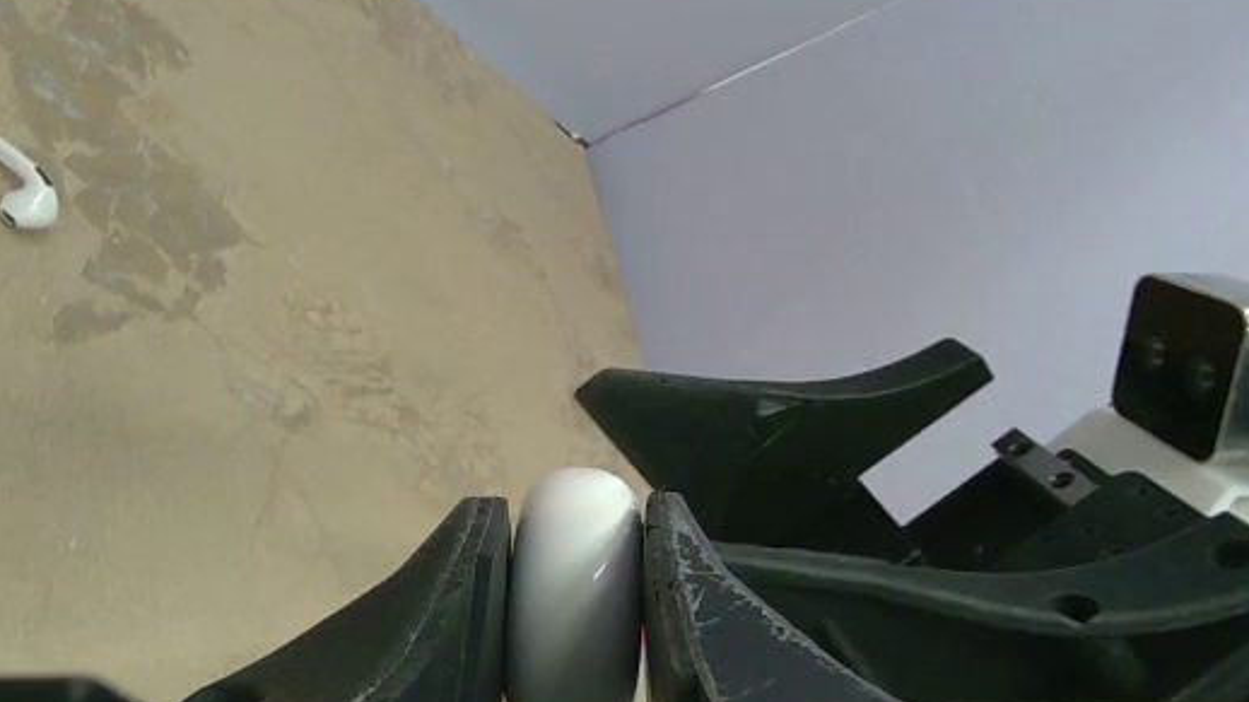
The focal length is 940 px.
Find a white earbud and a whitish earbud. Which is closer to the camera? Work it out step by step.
White earbud: pixel (30, 206), depth ≈ 29.7 cm
Whitish earbud: pixel (572, 609), depth ≈ 13.1 cm
Compare the depths: 13.1 < 29.7
Closer to the camera: whitish earbud
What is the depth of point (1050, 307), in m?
0.756
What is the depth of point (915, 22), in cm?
86.0
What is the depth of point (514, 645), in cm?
13.2
